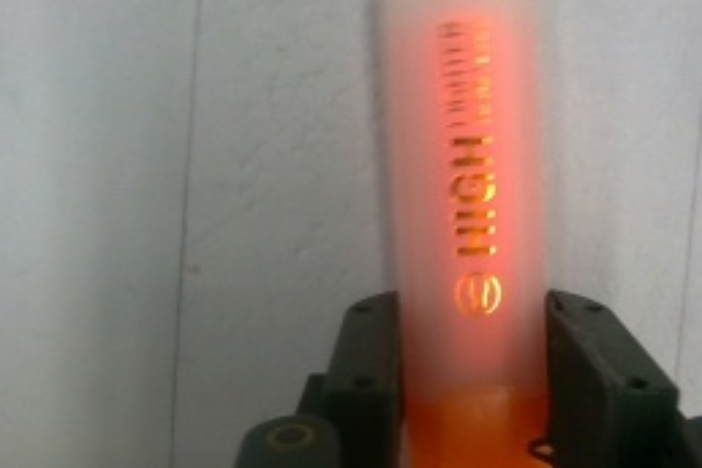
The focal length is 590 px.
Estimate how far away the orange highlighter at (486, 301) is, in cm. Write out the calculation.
True size: about 2.0 cm
Edges: (401, 305), (543, 300)
Apparent size = sqrt((543 - 401)^2 + (305 - 300)^2) = 142 px
Distance = focal length * true size / apparent size = 590 * 2.0 / 142 = 8.3 cm
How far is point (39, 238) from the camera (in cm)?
11.1
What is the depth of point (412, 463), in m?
0.086
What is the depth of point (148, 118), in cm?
10.9
